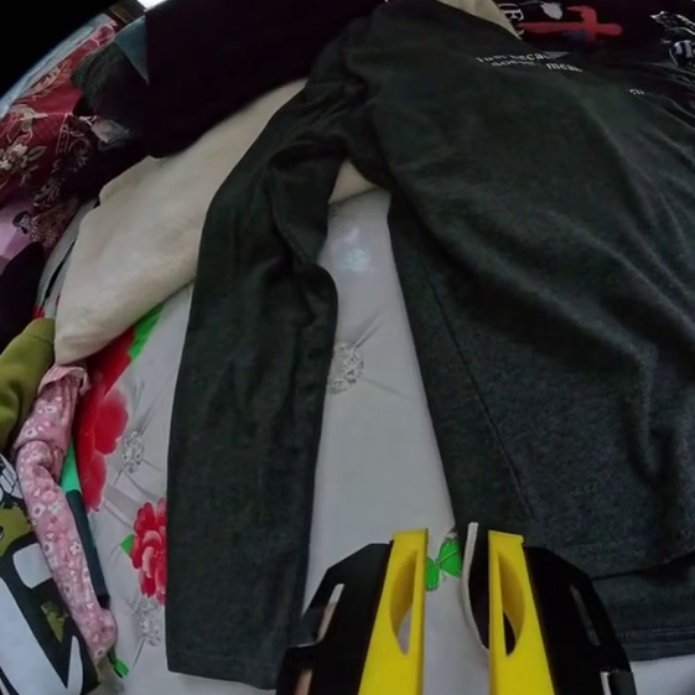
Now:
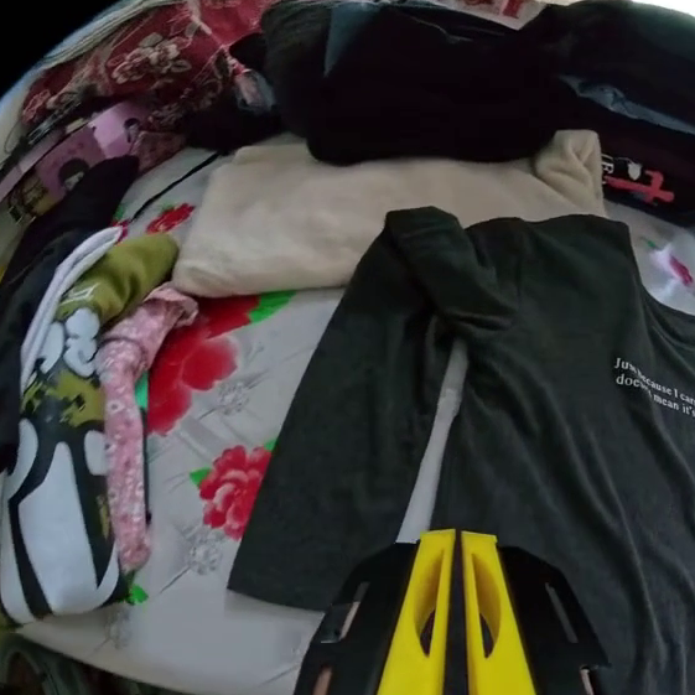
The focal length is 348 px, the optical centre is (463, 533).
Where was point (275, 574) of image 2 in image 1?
[202, 645]
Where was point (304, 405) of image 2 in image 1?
[181, 440]
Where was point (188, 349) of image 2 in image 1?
[94, 414]
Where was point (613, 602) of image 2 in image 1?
[643, 618]
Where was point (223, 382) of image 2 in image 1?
[122, 437]
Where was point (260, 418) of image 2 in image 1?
[155, 466]
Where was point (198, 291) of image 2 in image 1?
[80, 355]
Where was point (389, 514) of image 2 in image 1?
[286, 553]
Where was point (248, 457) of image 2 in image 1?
[155, 513]
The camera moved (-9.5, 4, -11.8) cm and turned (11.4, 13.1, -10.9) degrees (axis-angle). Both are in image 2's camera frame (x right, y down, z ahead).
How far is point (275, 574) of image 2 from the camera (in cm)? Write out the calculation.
Match in image 1: (202, 645)
Lens distortion: too large to triangulate
Depth ≈ 25.8 cm
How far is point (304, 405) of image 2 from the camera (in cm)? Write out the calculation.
Match in image 1: (181, 440)
Lens distortion: too large to triangulate
Depth ≈ 28.5 cm
